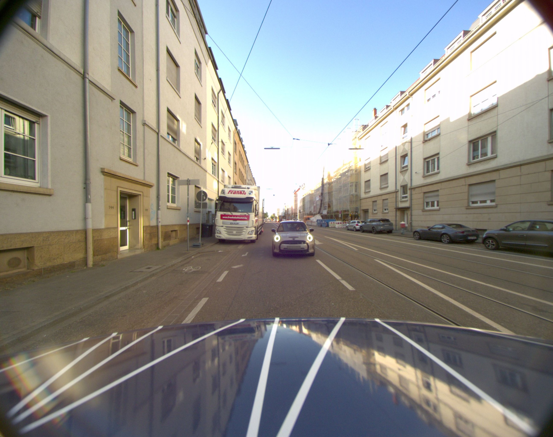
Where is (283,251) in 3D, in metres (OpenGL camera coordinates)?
(0.23, -1.16, -7.27)

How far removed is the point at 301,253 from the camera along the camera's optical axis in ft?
23.6

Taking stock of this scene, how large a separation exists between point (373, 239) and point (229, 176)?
62.5ft

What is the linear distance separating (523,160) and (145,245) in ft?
67.6

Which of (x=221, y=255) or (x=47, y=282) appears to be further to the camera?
(x=221, y=255)

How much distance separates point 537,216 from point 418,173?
31.5 feet

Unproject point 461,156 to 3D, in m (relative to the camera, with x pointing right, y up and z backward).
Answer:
(14.08, 4.94, -14.89)

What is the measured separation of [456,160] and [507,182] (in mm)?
4037

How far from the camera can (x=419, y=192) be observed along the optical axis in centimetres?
1893

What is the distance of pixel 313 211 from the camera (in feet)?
184

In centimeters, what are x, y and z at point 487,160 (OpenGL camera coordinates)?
(1414, 403, -1307)

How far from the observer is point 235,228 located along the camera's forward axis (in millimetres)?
11449

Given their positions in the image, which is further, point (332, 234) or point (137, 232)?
point (332, 234)

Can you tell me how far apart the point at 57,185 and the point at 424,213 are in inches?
934

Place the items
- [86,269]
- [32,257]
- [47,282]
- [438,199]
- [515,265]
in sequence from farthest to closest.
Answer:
[438,199] > [515,265] > [86,269] > [47,282] > [32,257]

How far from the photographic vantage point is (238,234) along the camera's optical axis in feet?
37.6

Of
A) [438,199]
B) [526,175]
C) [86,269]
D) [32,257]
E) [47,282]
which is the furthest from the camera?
[438,199]

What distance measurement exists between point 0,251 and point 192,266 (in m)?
4.04

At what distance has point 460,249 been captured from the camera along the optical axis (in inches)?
428

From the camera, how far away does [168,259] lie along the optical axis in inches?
297

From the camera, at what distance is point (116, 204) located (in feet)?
22.0

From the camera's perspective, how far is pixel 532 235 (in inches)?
319

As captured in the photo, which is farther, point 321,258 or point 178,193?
point 178,193
